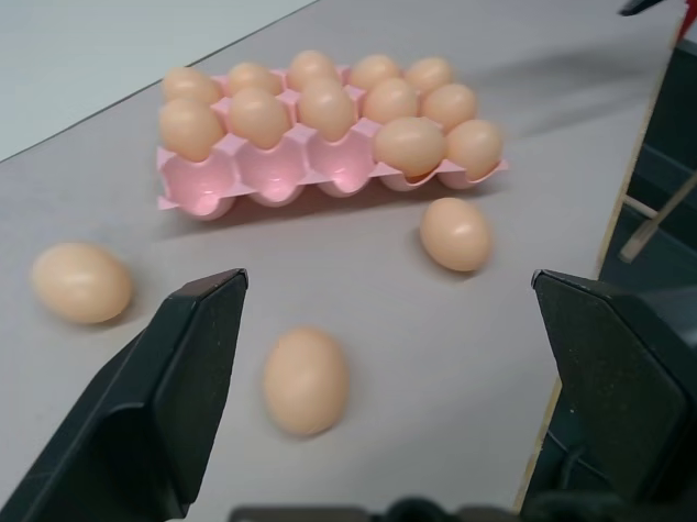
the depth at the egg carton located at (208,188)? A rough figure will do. 10 in
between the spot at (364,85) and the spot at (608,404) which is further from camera The spot at (364,85)
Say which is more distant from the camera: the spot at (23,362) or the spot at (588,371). The spot at (23,362)
